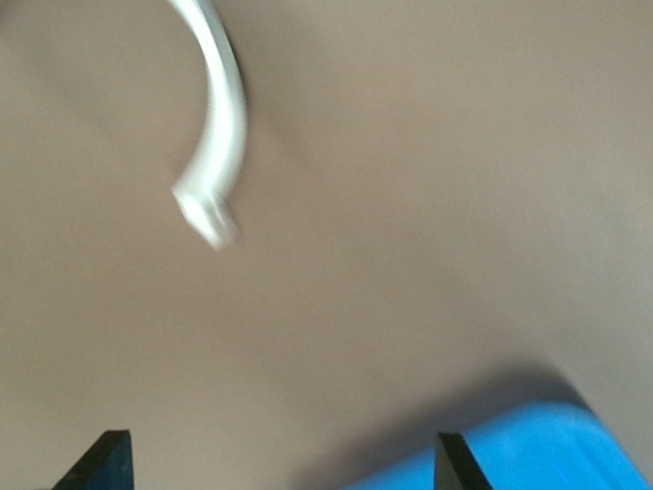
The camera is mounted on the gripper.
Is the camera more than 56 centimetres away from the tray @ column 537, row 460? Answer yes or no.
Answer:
no
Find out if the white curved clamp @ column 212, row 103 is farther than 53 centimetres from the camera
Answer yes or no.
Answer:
no
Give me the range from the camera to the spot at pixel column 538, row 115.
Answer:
Along the camera's viewing axis, the spot at pixel column 538, row 115 is 26.4 centimetres out.
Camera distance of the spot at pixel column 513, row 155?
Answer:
From the lens, the spot at pixel column 513, row 155 is about 27.2 centimetres away.
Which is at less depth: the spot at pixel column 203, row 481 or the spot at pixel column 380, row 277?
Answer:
Checking the spot at pixel column 203, row 481 against the spot at pixel column 380, row 277, the one with less depth is the spot at pixel column 380, row 277.
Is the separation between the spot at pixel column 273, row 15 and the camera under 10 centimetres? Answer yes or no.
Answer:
no
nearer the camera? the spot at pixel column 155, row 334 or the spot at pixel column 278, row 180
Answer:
Of the spot at pixel column 155, row 334 and the spot at pixel column 278, row 180, the shallower in depth is the spot at pixel column 278, row 180.
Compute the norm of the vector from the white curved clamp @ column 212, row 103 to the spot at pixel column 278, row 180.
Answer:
The vector from the white curved clamp @ column 212, row 103 to the spot at pixel column 278, row 180 has a length of 5.5 centimetres.
